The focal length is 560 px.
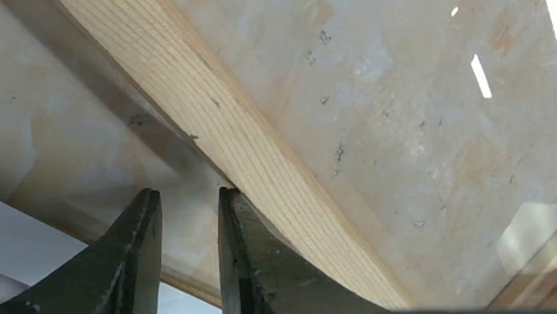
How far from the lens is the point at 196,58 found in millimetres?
129

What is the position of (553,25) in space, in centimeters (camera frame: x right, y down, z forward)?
(9.7, -4.8, 21.5)

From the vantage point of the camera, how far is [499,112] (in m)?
0.217

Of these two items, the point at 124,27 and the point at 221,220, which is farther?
the point at 221,220

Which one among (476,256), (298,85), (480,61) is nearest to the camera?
(298,85)

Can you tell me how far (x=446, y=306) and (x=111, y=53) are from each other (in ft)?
0.606

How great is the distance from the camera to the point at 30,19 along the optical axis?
11.6 centimetres

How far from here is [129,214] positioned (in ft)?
0.398

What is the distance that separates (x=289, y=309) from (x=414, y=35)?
127mm

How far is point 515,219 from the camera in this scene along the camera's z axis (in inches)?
9.76

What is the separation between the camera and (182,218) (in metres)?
0.158

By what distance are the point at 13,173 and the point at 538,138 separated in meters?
0.197

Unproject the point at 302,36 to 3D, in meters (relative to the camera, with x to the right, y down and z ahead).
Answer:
(0.006, -0.034, 0.158)

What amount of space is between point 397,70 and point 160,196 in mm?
85

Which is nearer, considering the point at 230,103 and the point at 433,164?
the point at 230,103

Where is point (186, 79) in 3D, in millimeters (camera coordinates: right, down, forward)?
(-22, -18, 127)

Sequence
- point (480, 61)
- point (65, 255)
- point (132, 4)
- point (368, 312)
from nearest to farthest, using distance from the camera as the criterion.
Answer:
point (368, 312) → point (132, 4) → point (65, 255) → point (480, 61)

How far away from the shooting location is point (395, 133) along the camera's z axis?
19.2 cm

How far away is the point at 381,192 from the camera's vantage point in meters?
0.200

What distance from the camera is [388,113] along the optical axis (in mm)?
188

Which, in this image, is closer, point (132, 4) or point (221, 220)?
point (132, 4)

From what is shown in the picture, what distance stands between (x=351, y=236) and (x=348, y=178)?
0.061ft
